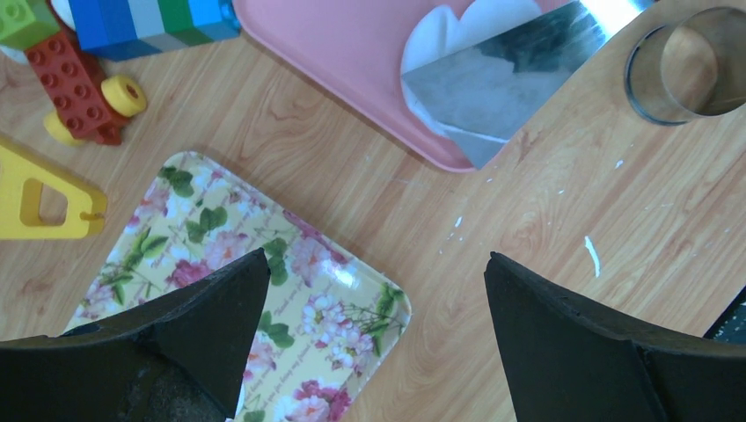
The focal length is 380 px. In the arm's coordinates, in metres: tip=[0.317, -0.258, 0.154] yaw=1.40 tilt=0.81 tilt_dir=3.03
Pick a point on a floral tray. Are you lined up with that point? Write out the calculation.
Floral tray: at (338, 311)
Where the gripper would land, going straight down: (387, 221)
Offset right in the image ≈ -0.037 m
Offset up in the image ≈ -0.071 m
Image right, in the arm's axes = (cos(yaw), sin(yaw)) = (cos(1.40), sin(1.40)) = (0.170, 0.985)
Image up, in the arm's axes = (-sin(yaw), cos(yaw)) = (-0.985, 0.170)
Move = offset right · image right + offset up · image up = -0.037 · (0.170, 0.985) + (-0.071) · (-0.985, 0.170) = (0.064, -0.049) m
Target = tip + move = (0.317, -0.258) + (0.064, -0.049) = (0.381, -0.307) m
Distance to move = √(0.064² + (-0.049)²) = 0.081 m
Lined up (within 0.02 m)? 0.081 ≥ 0.02, so no
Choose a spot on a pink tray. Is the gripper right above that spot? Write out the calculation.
Pink tray: at (338, 37)
Where the gripper would land, going straight down: (387, 221)
Offset right in the image ≈ -0.038 m
Offset up in the image ≈ 0.132 m
Image right, in the arm's axes = (cos(yaw), sin(yaw)) = (cos(1.40), sin(1.40)) = (0.170, 0.985)
Image up, in the arm's axes = (-sin(yaw), cos(yaw)) = (-0.985, 0.170)
Move = offset right · image right + offset up · image up = -0.038 · (0.170, 0.985) + 0.132 · (-0.985, 0.170) = (-0.136, -0.015) m
Target = tip + move = (0.317, -0.258) + (-0.136, -0.015) = (0.181, -0.273) m
Distance to move = √((-0.136)² + (-0.015)²) = 0.137 m
Lined up (within 0.02 m)? 0.137 ≥ 0.02, so no
